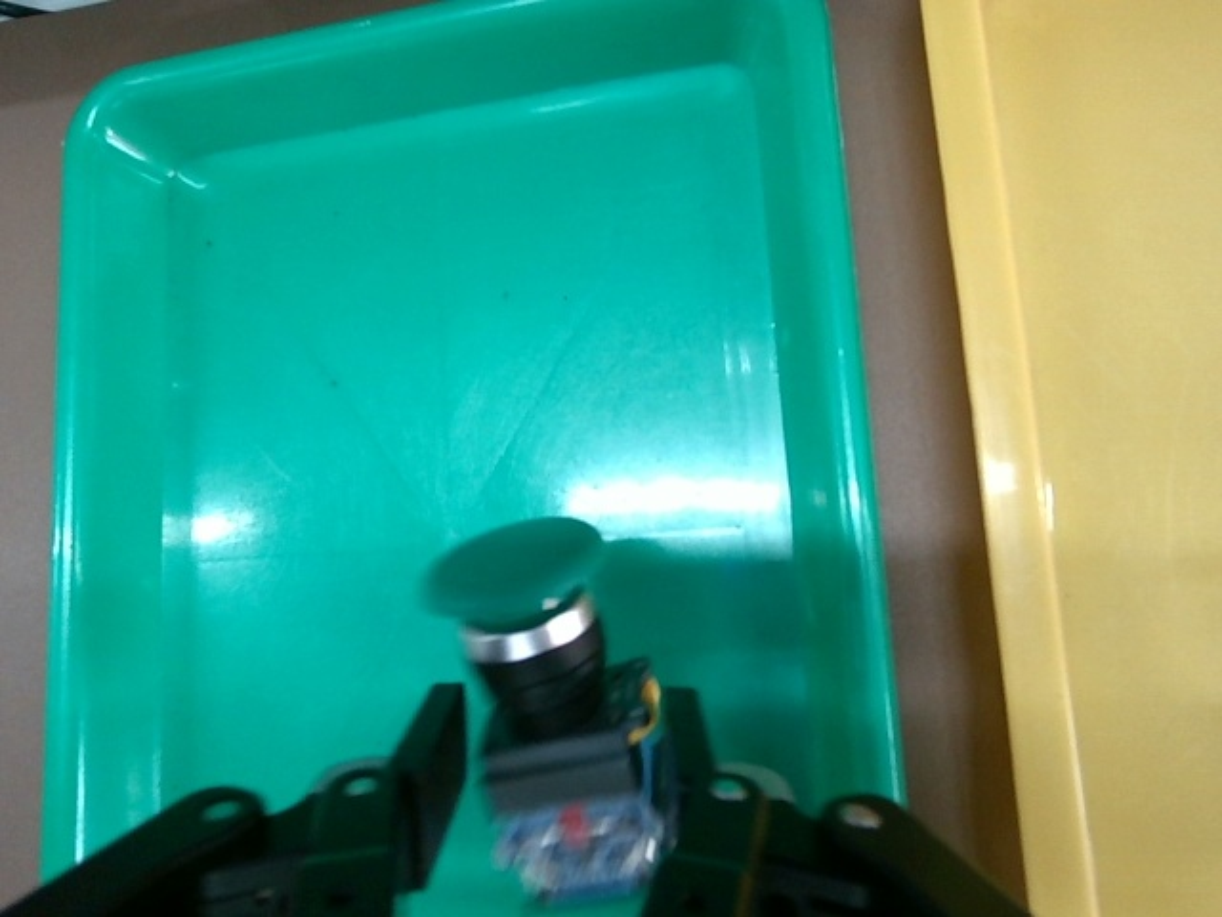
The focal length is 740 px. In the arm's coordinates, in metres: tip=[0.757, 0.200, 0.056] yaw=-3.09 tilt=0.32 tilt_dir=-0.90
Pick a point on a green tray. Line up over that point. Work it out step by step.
Green tray: at (287, 344)
Where the gripper would land: (567, 730)
Gap right in the image ≈ -0.111 m
Gap up in the image ≈ 0.112 m
Image right, in the arm's axes = (cos(yaw), sin(yaw)) = (cos(-3.09), sin(-3.09)) = (-0.999, -0.052)
Image up, in the arm's axes = (-sin(yaw), cos(yaw)) = (0.052, -0.999)
Move = gap right × image right + gap up × image up = -0.111 × (-0.999, -0.052) + 0.112 × (0.052, -0.999) = (0.117, -0.106) m
Goal = tip + move = (0.757, 0.200) + (0.117, -0.106) = (0.874, 0.094) m
Length of the move = √(0.117² + (-0.106)²) = 0.158 m
Lined up before the move (within 0.02 m)? 0.158 ≥ 0.02, so no
